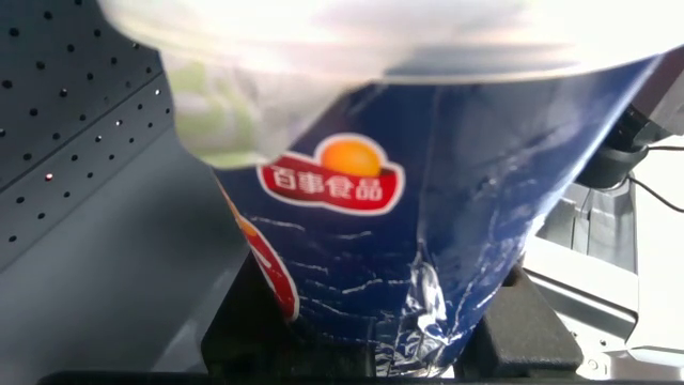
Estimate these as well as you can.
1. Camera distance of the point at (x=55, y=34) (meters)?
Around 0.252 m
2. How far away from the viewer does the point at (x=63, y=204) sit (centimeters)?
Around 30.6 cm
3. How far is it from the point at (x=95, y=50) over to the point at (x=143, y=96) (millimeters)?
Around 59 mm
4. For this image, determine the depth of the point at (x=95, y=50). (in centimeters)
Around 28.2 cm
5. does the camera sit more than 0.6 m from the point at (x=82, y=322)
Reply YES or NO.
NO
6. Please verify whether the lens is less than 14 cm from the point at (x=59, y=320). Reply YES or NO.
NO
